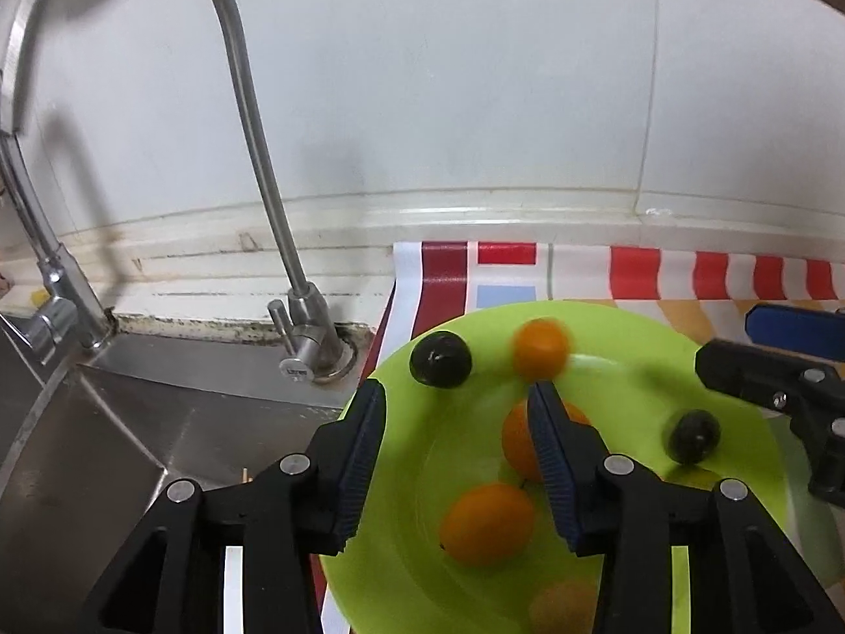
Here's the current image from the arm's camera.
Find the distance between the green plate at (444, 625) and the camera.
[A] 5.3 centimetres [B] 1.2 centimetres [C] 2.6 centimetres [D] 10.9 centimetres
D
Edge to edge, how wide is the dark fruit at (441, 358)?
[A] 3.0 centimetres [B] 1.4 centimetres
A
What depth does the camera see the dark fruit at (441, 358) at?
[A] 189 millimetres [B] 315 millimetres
A
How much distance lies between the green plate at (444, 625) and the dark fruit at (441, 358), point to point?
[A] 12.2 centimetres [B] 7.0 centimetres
A
